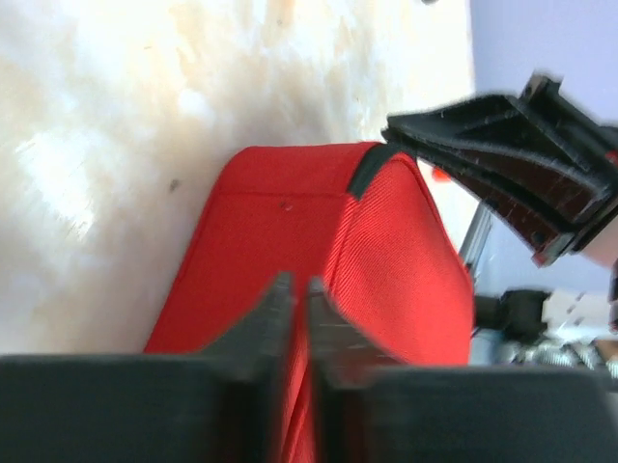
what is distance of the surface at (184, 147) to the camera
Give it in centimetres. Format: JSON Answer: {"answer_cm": 21.0}
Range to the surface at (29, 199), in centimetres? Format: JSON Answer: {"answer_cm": 15.0}
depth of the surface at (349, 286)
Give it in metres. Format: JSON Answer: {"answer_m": 0.177}
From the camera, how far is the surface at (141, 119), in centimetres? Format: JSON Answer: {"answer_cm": 18.8}
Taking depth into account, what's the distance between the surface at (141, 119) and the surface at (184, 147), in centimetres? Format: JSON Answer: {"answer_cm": 2.8}
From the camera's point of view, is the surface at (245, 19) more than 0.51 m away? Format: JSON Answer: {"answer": false}
